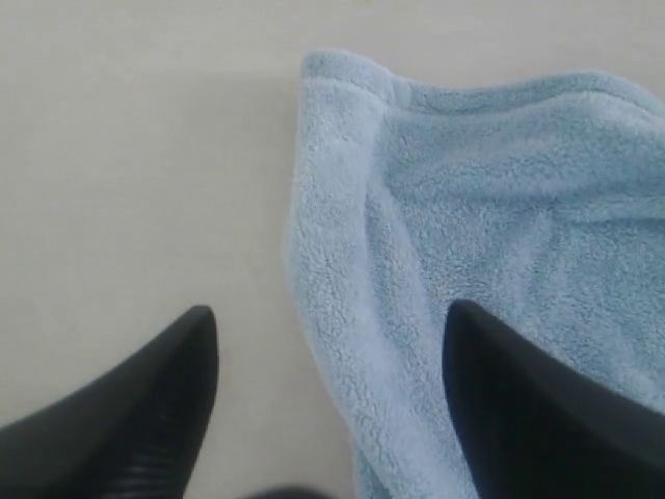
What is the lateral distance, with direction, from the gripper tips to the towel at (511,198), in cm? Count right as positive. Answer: +10.5
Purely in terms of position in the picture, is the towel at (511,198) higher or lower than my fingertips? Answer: higher
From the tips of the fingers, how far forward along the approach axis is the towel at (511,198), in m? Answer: 0.187
